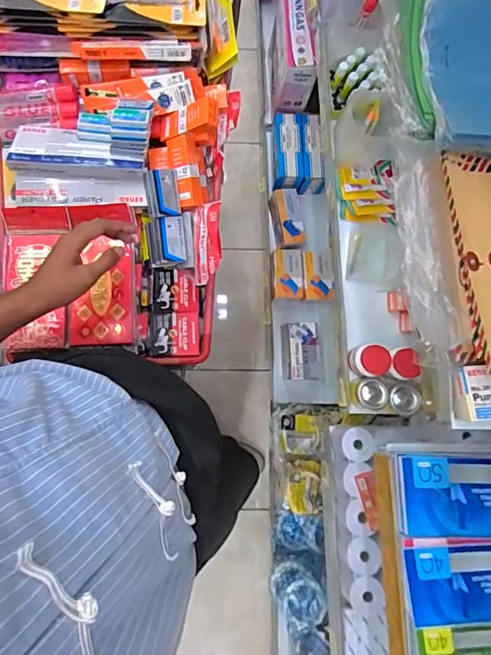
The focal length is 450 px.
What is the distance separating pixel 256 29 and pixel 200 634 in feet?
6.755

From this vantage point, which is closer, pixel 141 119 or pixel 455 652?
pixel 141 119

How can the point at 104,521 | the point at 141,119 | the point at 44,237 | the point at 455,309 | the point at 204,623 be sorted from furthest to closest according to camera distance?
the point at 204,623 → the point at 44,237 → the point at 141,119 → the point at 455,309 → the point at 104,521

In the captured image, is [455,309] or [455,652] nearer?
[455,309]

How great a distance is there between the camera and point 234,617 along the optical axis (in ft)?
4.608

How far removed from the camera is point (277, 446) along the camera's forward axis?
128.0 cm

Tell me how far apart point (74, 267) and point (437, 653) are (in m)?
0.673

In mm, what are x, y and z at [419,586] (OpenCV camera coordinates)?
(225, 334, 679)

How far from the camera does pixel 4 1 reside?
54.7 centimetres

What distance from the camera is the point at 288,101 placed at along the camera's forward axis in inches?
52.87

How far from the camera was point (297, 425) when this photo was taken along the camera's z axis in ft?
4.186

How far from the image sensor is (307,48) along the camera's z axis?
1.166m

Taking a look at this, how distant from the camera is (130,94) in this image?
24.19 inches

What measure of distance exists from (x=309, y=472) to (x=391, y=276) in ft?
1.866

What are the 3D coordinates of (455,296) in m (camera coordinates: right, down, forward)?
(0.229, -0.041, 0.522)

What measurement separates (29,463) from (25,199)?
46.4 cm

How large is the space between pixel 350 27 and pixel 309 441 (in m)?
1.040

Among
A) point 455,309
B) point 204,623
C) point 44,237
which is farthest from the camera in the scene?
point 204,623

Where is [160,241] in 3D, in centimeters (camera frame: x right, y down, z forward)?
(-13.0, -13.4, 64.7)

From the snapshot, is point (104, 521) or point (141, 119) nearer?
point (104, 521)

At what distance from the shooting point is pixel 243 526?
55.74 inches

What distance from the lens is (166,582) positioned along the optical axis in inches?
14.78

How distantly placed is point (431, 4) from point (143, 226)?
0.488 meters
